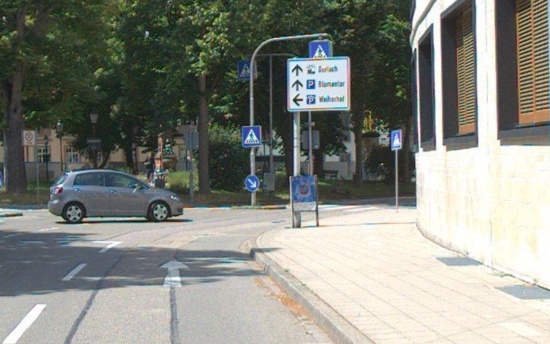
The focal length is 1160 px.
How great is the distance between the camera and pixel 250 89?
60360mm

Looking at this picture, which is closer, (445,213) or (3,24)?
(445,213)

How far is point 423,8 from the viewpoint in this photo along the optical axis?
23194 mm

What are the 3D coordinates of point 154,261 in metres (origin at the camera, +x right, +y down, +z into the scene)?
(-2.02, 1.42, 19.23)

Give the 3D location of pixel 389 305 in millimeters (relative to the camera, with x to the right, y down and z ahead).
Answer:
(1150, 1274, 11714)

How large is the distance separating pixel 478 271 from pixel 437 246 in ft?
16.6

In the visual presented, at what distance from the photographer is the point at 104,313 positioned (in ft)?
40.1

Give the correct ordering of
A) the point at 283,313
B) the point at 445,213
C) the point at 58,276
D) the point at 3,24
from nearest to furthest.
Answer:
1. the point at 283,313
2. the point at 58,276
3. the point at 445,213
4. the point at 3,24

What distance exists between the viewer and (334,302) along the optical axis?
12.2 meters

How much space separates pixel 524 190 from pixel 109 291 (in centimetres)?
516

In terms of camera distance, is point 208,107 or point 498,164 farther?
point 208,107

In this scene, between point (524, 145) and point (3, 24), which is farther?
point (3, 24)

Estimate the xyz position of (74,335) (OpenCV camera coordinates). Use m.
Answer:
(-1.83, 1.42, 10.45)

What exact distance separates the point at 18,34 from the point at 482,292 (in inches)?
1539

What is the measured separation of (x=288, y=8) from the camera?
5193cm

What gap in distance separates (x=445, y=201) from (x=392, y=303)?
8.19 meters

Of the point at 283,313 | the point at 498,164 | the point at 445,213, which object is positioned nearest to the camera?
the point at 283,313

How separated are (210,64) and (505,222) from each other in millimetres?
35021

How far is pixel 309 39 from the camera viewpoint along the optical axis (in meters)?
52.7

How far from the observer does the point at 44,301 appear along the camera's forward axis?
520 inches

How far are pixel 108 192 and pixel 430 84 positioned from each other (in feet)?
45.9

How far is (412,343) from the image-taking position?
29.9 feet

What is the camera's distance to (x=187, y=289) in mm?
14971
